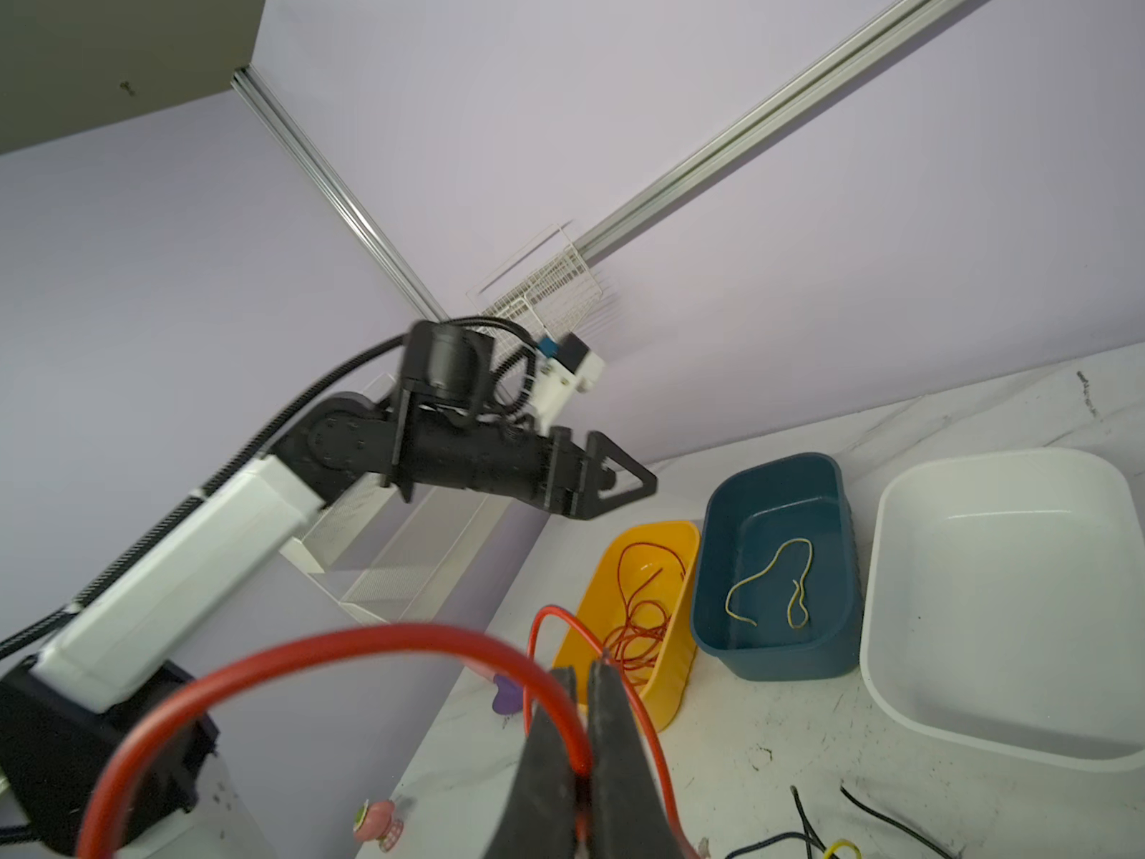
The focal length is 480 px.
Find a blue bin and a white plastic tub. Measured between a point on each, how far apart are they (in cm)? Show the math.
Blue bin: at (783, 499), depth ≈ 62.1 cm
White plastic tub: at (1017, 648), depth ≈ 37.3 cm
Offset across the image ≈ 10.2 cm
Depth offset = 62.1 - 37.3 = 24.8 cm
Straight-line distance = sqrt(offset across the image^2 + depth offset^2) = sqrt(10.2^2 + 24.8^2) = 26.8 cm
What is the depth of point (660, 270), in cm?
71.4
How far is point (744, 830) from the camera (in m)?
0.40
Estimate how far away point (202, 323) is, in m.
0.72
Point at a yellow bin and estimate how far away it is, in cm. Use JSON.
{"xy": [636, 556], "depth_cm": 70.6}
